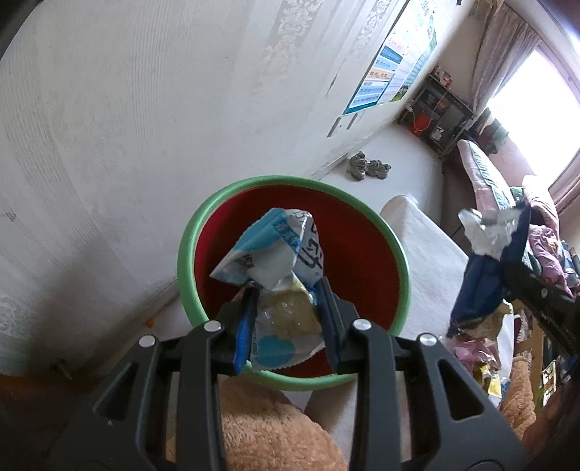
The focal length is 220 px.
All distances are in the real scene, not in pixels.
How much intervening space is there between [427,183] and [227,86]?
1.714 metres

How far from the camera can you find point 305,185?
282 mm

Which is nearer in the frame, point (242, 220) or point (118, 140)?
point (118, 140)

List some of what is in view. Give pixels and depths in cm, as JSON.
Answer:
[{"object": "white-blue wrapper", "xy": [270, 254], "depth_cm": 9.2}, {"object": "red bin", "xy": [363, 254], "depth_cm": 28.5}]

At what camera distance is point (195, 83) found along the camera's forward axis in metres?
0.189

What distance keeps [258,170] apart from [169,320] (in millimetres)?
472

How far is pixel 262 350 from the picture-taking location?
3.79 inches

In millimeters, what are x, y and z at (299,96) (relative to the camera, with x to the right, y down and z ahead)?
(22, -252, 373)

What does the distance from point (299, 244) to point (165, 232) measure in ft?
1.081

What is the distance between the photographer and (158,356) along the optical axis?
5.9 cm

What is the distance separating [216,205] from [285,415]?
0.695 ft

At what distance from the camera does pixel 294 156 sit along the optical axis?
58.9cm

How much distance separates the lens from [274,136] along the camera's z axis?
42.0 centimetres

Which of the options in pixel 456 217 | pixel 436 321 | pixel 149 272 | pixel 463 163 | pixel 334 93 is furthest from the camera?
pixel 463 163

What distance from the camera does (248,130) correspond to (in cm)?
33.7

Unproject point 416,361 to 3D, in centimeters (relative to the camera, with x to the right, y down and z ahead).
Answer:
(4.4, 4.6, 5.7)

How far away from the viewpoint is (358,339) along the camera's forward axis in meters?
0.070

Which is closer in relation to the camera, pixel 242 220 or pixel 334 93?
pixel 242 220
